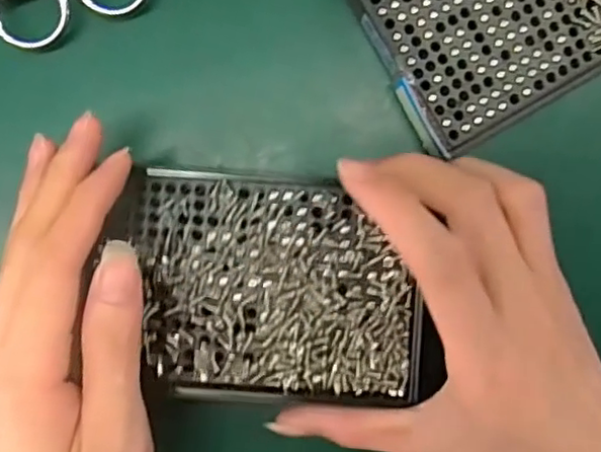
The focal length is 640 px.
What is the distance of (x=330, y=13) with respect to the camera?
11.32 inches

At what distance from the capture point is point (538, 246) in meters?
0.228

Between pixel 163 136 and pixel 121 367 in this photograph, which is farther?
pixel 163 136

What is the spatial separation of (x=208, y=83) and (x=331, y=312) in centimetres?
12.1

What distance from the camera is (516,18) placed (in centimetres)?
26.4

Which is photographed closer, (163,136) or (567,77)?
(567,77)

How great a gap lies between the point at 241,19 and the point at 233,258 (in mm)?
111

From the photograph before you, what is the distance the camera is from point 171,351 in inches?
10.31

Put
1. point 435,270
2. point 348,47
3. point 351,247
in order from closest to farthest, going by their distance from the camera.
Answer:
point 435,270, point 351,247, point 348,47

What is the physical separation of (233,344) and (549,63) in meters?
0.177

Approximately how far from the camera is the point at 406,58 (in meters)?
0.268

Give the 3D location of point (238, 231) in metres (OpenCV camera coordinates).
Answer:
(-0.025, 0.002, 0.260)

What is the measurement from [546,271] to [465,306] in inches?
1.75

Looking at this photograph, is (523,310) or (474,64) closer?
(523,310)

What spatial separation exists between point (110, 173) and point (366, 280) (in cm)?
10.7

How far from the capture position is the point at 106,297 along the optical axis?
0.226m

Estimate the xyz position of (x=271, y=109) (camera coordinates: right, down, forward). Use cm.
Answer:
(-1.3, -5.5, 30.0)

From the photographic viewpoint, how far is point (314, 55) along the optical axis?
293 mm

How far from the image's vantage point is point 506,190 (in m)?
0.227

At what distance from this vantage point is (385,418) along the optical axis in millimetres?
246

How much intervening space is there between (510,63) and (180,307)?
171mm

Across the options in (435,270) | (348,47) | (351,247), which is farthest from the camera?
(348,47)

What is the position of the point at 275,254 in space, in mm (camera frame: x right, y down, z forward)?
(-10, 11, 259)
